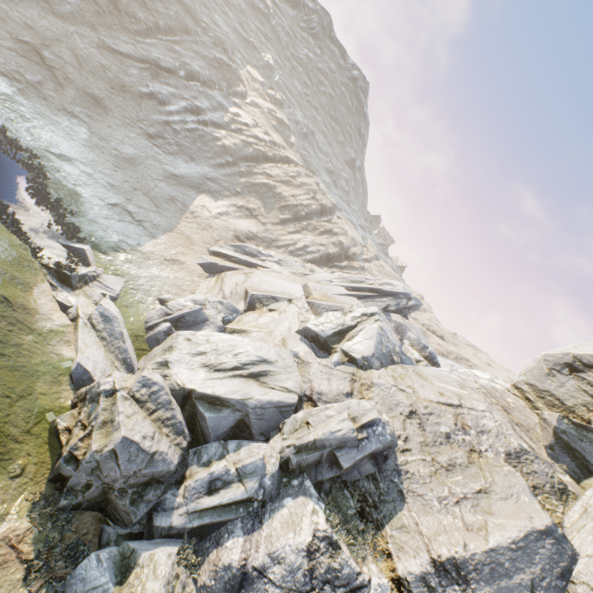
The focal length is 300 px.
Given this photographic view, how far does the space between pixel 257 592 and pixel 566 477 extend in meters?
11.9

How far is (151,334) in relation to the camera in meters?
14.4

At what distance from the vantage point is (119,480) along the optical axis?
7500 mm

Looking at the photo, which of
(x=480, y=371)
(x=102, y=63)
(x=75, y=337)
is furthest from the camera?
(x=102, y=63)

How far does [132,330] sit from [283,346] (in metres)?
7.43

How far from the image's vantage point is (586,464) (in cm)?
1156

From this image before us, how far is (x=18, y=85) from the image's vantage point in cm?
1802

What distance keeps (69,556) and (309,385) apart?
8.96m

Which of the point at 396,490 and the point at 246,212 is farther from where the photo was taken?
the point at 246,212

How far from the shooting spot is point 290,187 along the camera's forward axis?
128 ft

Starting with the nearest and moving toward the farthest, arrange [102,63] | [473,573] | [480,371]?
[473,573], [480,371], [102,63]

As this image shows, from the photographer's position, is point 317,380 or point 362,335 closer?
point 317,380

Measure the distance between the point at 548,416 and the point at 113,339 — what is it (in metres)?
19.0

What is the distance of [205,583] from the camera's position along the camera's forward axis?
24.6 feet

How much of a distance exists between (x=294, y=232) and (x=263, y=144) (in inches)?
595

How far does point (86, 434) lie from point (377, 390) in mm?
10863

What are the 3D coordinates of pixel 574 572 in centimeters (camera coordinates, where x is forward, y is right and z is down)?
(826, 775, 768)

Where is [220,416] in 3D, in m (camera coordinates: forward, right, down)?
(10.38, -2.64, 4.20)

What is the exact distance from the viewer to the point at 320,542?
8188 mm

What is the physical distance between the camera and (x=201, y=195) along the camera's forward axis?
1093 inches

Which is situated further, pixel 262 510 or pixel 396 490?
pixel 396 490

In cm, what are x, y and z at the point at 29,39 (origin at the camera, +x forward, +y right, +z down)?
(2030, -1830, -1760)

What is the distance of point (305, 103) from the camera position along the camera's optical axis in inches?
2783
